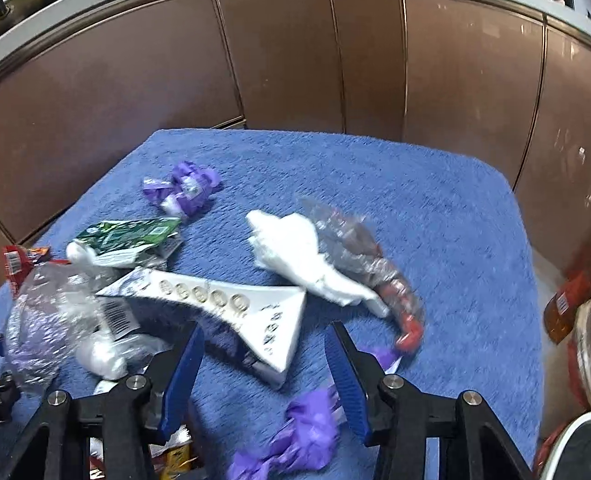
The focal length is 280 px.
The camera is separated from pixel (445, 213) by 239 millimeters.
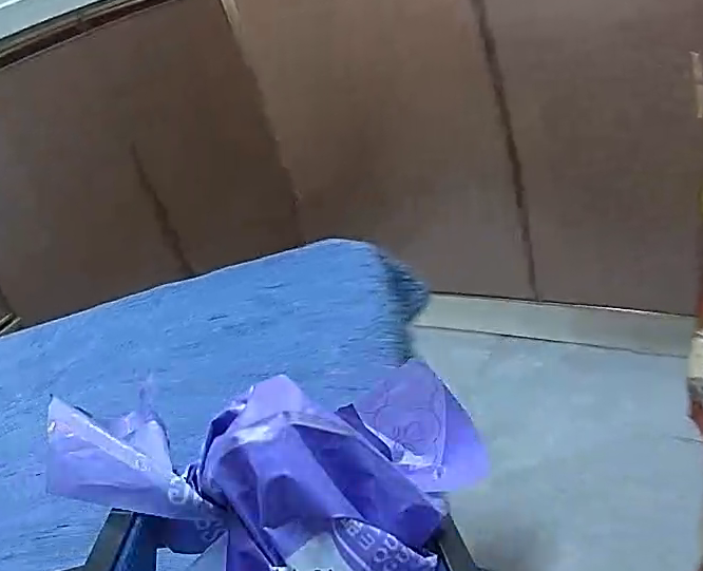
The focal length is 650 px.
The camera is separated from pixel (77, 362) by 516 millimeters.
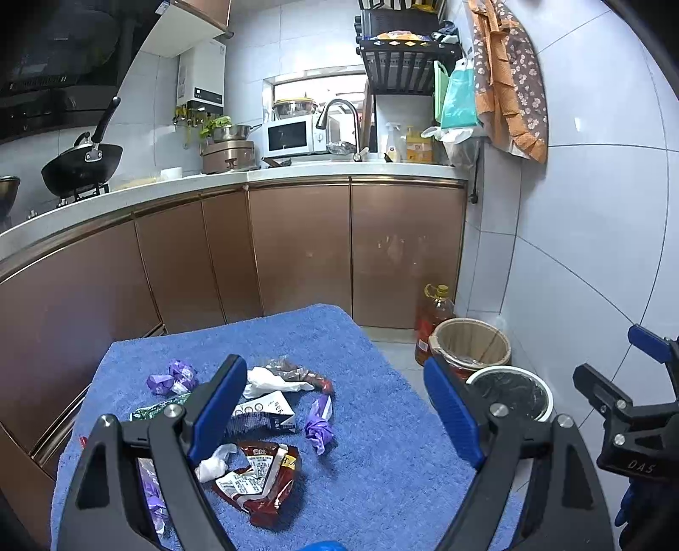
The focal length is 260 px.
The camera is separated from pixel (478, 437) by 61 millimeters.
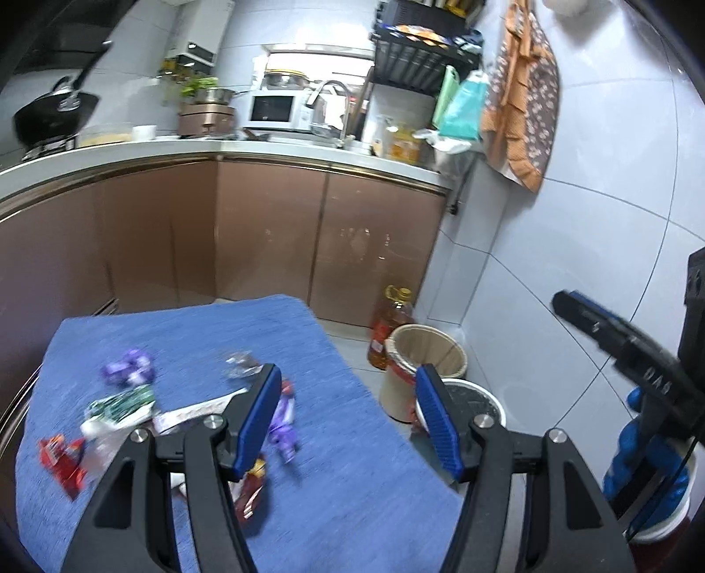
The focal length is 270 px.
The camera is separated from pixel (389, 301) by 1062 millimeters.
